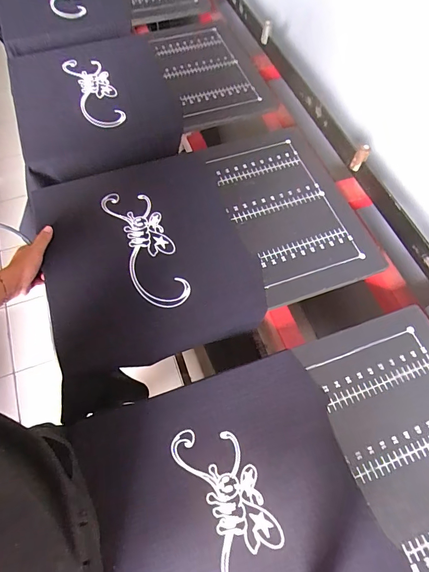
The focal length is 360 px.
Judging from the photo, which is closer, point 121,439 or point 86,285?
point 121,439

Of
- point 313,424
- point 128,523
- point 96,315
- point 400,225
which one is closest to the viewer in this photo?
point 128,523

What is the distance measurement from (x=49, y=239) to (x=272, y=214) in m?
0.431

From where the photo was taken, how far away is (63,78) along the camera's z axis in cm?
99.3

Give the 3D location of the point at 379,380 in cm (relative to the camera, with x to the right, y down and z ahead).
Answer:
(25.9, 14.8, 56.4)

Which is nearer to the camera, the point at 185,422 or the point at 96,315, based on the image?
the point at 185,422

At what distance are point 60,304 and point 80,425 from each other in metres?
0.214

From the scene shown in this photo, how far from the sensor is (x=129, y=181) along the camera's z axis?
758mm

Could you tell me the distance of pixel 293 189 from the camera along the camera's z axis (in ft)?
2.455

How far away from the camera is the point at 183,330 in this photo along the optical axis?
24.09 inches

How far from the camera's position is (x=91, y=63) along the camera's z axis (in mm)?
980

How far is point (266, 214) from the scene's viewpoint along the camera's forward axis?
72.6 centimetres

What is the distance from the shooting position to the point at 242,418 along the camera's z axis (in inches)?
21.03

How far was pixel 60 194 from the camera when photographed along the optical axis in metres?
0.763

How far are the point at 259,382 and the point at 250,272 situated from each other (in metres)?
0.200

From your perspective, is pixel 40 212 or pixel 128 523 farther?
pixel 40 212

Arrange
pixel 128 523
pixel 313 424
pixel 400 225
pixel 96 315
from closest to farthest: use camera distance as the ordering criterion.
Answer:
pixel 128 523 < pixel 313 424 < pixel 96 315 < pixel 400 225

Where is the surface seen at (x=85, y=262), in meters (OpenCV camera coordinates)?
(-0.243, -0.044, 0.678)

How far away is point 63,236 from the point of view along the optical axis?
0.714 m

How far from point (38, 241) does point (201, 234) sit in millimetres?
303

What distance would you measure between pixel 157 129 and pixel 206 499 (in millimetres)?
792

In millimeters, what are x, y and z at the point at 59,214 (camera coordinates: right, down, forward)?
(-318, -146, 736)

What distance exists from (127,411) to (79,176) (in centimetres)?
52.9
